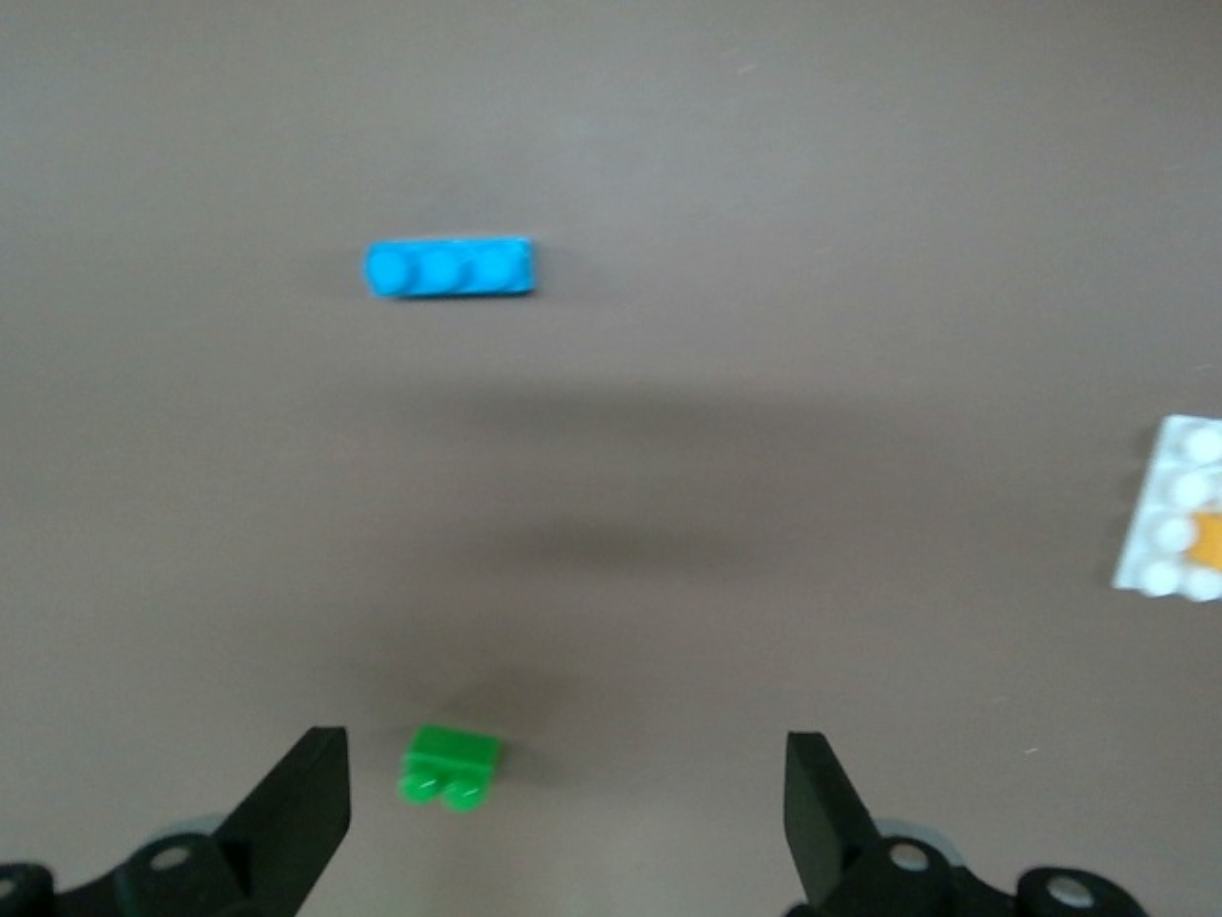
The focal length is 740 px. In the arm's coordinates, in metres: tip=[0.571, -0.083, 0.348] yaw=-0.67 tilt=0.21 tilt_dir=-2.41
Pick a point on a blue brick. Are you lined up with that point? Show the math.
Blue brick: at (430, 266)
Where the gripper would land: (619, 405)
Error right in the picture ≈ -0.107 m
Error up in the picture ≈ 0.095 m
Picture right, in the arm's axes = (cos(yaw), sin(yaw)) = (cos(-0.67), sin(-0.67)) = (0.784, -0.621)
Picture up, in the arm's axes = (-sin(yaw), cos(yaw)) = (0.621, 0.784)
Move = error right × picture right + error up × picture up = -0.107 × (0.784, -0.621) + 0.095 × (0.621, 0.784) = (-0.025, 0.141) m
New position = tip + move = (0.571, -0.083) + (-0.025, 0.141) = (0.546, 0.058) m
Length of the move = √((-0.025)² + 0.141²) = 0.143 m
Lined up (within 0.02 m)? 0.143 ≥ 0.02, so no
